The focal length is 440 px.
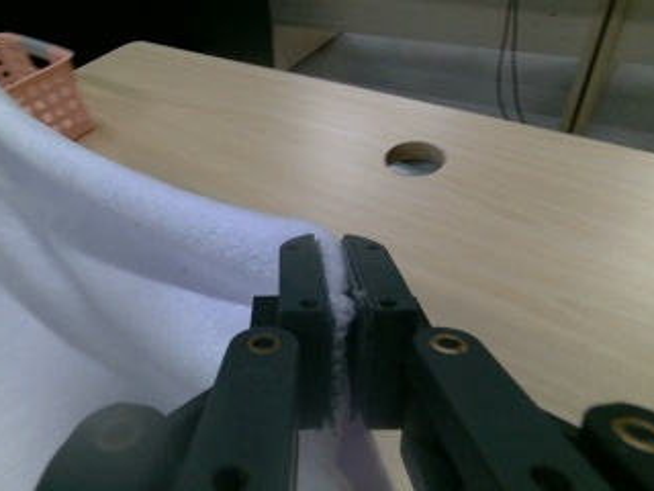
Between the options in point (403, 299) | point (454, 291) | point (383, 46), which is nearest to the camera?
point (403, 299)

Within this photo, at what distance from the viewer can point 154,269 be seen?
0.157 meters

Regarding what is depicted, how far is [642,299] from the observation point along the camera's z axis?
26.2 cm

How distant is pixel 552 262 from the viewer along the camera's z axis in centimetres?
28.6

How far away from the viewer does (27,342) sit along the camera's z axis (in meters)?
0.284

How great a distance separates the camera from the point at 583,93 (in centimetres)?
132.5

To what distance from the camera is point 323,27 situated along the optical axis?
64.72 inches

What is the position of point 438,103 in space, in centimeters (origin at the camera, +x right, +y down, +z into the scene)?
(40.3, -51.9, 165.8)

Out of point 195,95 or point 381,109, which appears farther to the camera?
point 195,95

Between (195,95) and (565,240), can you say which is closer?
(565,240)

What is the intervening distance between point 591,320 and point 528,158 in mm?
150

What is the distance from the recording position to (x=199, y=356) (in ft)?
0.461

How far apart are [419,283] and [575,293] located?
87mm

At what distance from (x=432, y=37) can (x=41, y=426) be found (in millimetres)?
1515

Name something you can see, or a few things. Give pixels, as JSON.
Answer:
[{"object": "towel", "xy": [111, 277]}]

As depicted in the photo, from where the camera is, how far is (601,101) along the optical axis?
1.494 meters

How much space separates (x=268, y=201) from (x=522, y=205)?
18.7 cm

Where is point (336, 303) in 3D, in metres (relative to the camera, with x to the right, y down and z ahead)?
(0.002, 0.012, 0.089)
